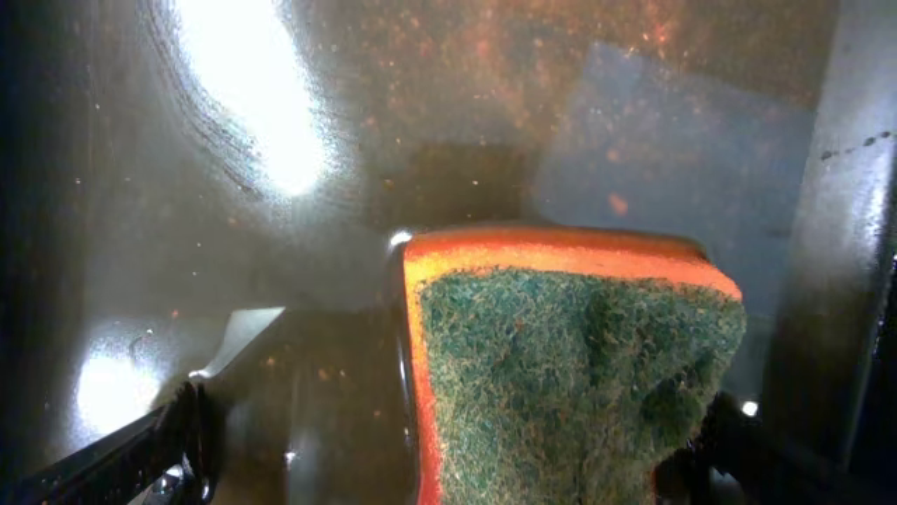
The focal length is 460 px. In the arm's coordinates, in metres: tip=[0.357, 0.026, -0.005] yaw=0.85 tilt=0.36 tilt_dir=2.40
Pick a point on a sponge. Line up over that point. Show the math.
Sponge: at (578, 324)
Spot straight below the gripper: (446, 414)
Offset right in the picture ≈ 0.021 m
Offset up in the picture ≈ 0.025 m
Picture right, in the arm's axes = (cos(yaw), sin(yaw)) = (cos(0.85), sin(0.85)) = (0.660, 0.751)
Picture up, in the arm's axes = (-sin(yaw), cos(yaw)) = (-0.751, 0.660)
Move = offset right * picture right + offset up * picture up = 0.021 * (0.660, 0.751) + 0.025 * (-0.751, 0.660) = (-0.005, 0.032) m
Target = tip + move = (0.357, 0.026) + (-0.005, 0.032) = (0.352, 0.058) m
Length of the move = sqrt((-0.005)^2 + 0.032^2) = 0.032 m
Lined up before the move (within 0.02 m)? 0.032 >= 0.02, so no
